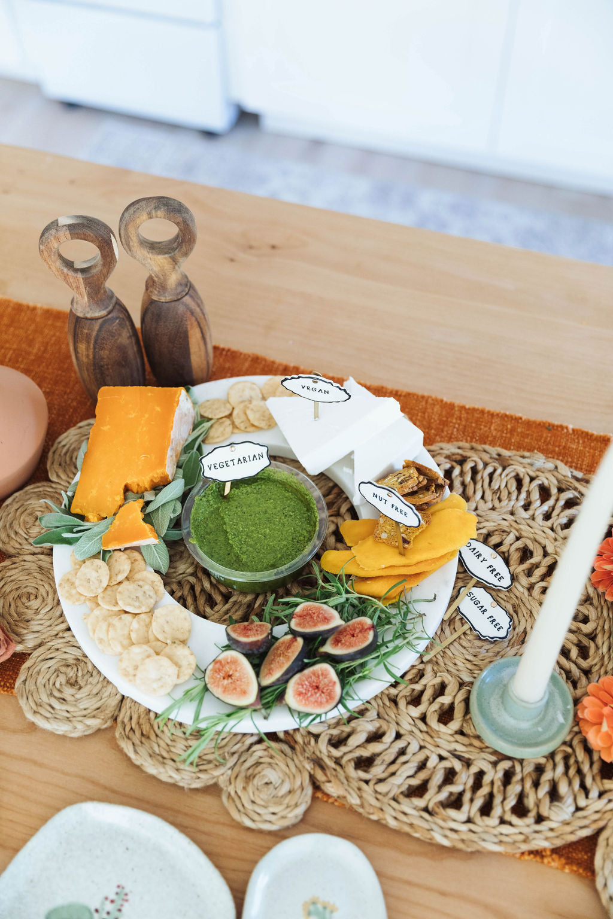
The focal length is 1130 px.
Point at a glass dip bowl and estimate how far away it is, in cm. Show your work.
Position in the image: (255, 528)
Edge pixels: (183, 539), (326, 517)
Apparent size = sqrt((326 - 183)^2 + (539 - 517)^2) = 145 px
Physical size: about 11.3 cm
Depth = focal length * physical size / apparent size = 1130 * 11.3 / 145 = 88.1 cm
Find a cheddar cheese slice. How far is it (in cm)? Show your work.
Position in the image: (131, 446)
Edge pixels: (84, 516), (176, 386)
Apparent size = sqrt((176 - 84)^2 + (516 - 386)^2) = 159 px
Physical size: about 12.6 cm
Depth = focal length * physical size / apparent size = 1130 * 12.6 / 159 = 89.5 cm
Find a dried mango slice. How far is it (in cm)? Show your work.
Position in the image: (424, 543)
Edge pixels: (357, 562), (476, 524)
Apparent size = sqrt((476 - 357)^2 + (562 - 524)^2) = 125 px
Physical size: about 9.2 cm
Depth = focal length * physical size / apparent size = 1130 * 9.2 / 125 = 83.2 cm
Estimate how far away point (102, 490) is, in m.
0.88
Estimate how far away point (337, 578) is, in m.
0.84
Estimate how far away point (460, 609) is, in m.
0.87
